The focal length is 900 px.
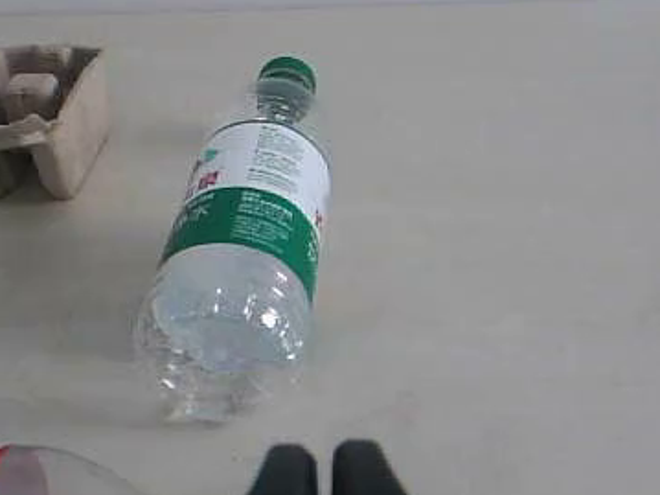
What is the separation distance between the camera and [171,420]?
0.347m

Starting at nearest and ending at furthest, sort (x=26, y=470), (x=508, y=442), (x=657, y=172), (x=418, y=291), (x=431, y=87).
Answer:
(x=26, y=470)
(x=508, y=442)
(x=418, y=291)
(x=657, y=172)
(x=431, y=87)

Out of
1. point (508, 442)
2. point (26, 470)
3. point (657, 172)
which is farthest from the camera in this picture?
point (657, 172)

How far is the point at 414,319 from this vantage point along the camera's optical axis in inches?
15.17

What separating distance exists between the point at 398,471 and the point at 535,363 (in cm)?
7.7

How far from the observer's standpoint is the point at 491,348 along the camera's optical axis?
0.369m

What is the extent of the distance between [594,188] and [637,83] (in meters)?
0.119

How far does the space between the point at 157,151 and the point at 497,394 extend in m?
0.252

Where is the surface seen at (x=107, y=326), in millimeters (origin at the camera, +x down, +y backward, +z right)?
(34, -392, -96)

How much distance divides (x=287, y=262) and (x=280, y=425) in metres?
0.062

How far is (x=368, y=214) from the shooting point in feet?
1.470

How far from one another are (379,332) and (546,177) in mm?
144

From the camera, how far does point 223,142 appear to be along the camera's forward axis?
1.285 ft

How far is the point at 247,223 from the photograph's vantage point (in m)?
0.342

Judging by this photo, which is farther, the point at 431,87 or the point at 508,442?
the point at 431,87

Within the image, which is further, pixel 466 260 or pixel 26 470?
pixel 466 260

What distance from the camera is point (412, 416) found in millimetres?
342

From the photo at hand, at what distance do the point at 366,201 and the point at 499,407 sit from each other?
0.149 m

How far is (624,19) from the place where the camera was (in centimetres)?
61.4

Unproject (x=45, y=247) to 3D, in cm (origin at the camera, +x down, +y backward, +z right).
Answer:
(0.0, -44.0, -13.8)

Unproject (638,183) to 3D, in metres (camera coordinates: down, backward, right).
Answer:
(-0.032, -0.458, 0.155)

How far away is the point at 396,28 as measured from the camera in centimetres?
62.4

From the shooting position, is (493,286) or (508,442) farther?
(493,286)
